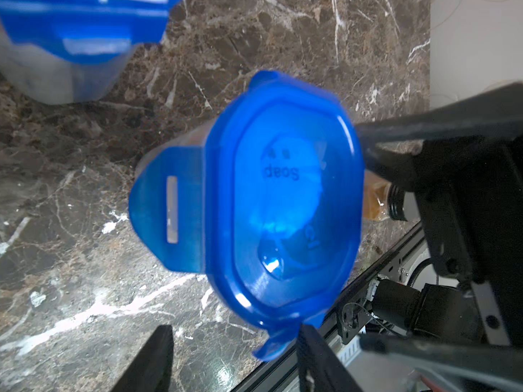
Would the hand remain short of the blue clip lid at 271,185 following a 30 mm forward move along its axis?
No
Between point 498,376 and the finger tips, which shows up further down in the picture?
Point 498,376.
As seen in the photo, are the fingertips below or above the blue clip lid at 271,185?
Below.
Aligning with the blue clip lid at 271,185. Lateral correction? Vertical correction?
13 mm right and 55 mm up.
